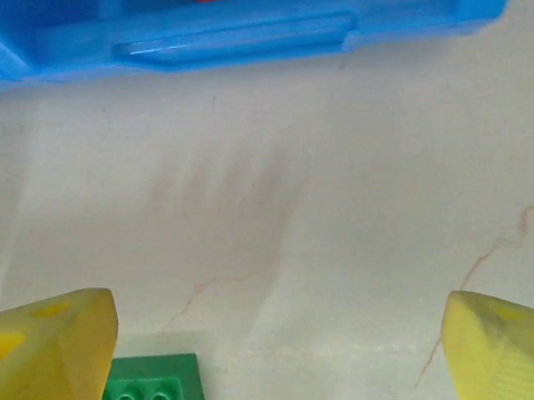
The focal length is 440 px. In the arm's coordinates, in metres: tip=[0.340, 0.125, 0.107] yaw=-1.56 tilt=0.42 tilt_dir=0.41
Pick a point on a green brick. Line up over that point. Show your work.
Green brick: pixel (148, 394)
Spot straight below the gripper: (317, 217)
Gap right in the picture ≈ -0.070 m
Gap up in the picture ≈ -0.077 m
Picture right, in the arm's axes = (cos(yaw), sin(yaw)) = (cos(-1.56), sin(-1.56)) = (0.011, -1.000)
Picture up, in the arm's axes = (-sin(yaw), cos(yaw)) = (1.000, 0.011)
Move = gap right * picture right + gap up * picture up = -0.070 * (0.011, -1.000) + (-0.077) * (1.000, 0.011) = (-0.078, 0.069) m
New position = tip + move = (0.340, 0.125) + (-0.078, 0.069) = (0.262, 0.194) m
Length of the move = sqrt((-0.078)^2 + 0.069^2) = 0.104 m
Lined up to begin with (within 0.02 m)? 0.104 >= 0.02, so no
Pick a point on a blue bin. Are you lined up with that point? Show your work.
Blue bin: pixel (254, 32)
Spot straight below the gripper: (317, 217)
Gap right in the picture ≈ -0.014 m
Gap up in the picture ≈ 0.067 m
Picture right, in the arm's axes = (cos(yaw), sin(yaw)) = (cos(-1.56), sin(-1.56)) = (0.011, -1.000)
Picture up, in the arm's axes = (-sin(yaw), cos(yaw)) = (1.000, 0.011)
Move = gap right * picture right + gap up * picture up = -0.014 * (0.011, -1.000) + 0.067 * (1.000, 0.011) = (0.067, 0.015) m
New position = tip + move = (0.340, 0.125) + (0.067, 0.015) = (0.407, 0.140) m
Length of the move = sqrt(0.067^2 + 0.015^2) = 0.069 m
Lined up (within 0.02 m)? 0.069 >= 0.02, so no
